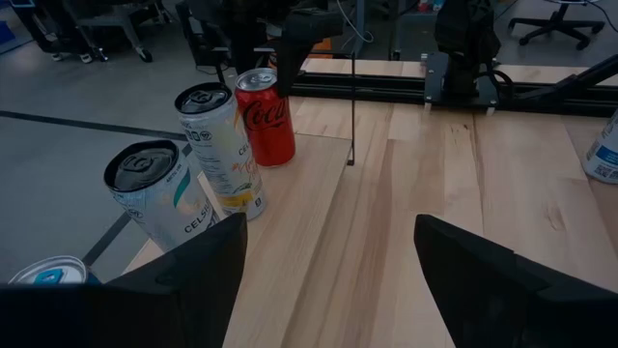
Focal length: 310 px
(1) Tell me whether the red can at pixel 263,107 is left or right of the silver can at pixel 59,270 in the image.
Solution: Right
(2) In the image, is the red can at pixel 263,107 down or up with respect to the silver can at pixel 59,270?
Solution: Up
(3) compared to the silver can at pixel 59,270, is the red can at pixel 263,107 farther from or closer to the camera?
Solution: Farther
